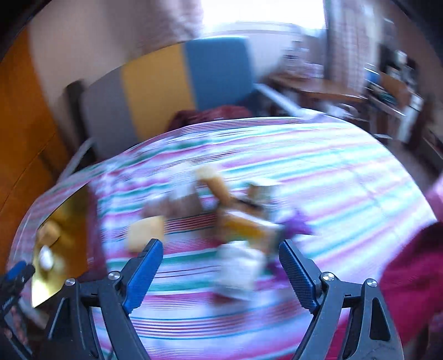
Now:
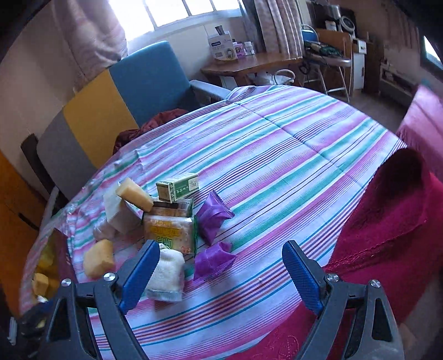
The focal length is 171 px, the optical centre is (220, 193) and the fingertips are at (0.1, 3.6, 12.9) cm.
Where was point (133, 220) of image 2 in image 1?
[197, 206]
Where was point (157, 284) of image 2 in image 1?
[233, 280]
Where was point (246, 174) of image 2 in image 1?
[317, 198]
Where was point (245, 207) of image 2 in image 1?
[316, 227]
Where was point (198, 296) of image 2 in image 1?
[264, 298]
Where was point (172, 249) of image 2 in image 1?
[252, 248]
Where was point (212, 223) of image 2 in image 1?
[288, 233]
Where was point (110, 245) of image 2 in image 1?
[163, 224]
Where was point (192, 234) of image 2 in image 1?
[273, 239]
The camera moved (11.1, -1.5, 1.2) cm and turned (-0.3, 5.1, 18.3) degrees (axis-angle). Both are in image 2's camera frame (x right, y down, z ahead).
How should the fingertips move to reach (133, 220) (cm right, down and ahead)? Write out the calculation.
Same point in image 1: (197, 206)
Lens distortion: too large to triangulate
Estimated depth: about 29.6 cm
Right of the camera: about -16.9 cm
Down from the camera: about 5.2 cm
From the fingertips = (right, down, depth) - fingertips = (-16.9, 5.2, 29.6) - (0.1, 3.6, 12.9) = (-17.0, 1.6, 16.7) cm
Between the fingers? no
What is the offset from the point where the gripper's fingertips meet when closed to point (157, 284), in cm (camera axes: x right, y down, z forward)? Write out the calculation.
Same point in image 1: (233, 280)
Lens distortion: too large to triangulate
Estimated depth: about 17.7 cm
Right of the camera: about -7.8 cm
Down from the camera: about 11.0 cm
From the fingertips = (right, down, depth) - fingertips = (-7.8, 11.0, 17.7) - (0.1, 3.6, 12.9) = (-7.9, 7.4, 4.8) cm
Between the fingers? no
